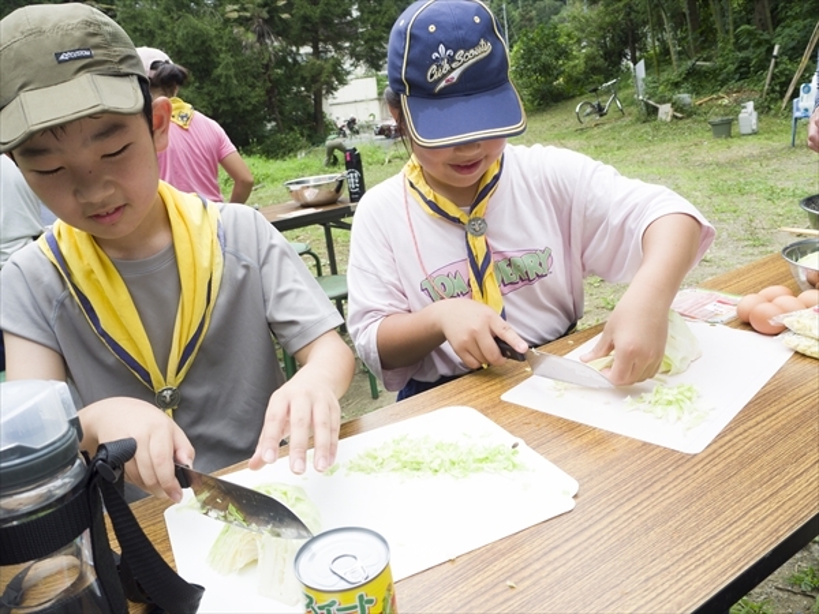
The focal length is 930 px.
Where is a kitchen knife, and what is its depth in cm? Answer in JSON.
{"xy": [242, 505], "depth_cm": 106.8}
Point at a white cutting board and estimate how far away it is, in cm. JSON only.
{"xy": [709, 374], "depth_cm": 130.8}
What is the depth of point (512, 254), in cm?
161.8
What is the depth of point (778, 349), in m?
1.349
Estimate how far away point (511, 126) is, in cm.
146.3
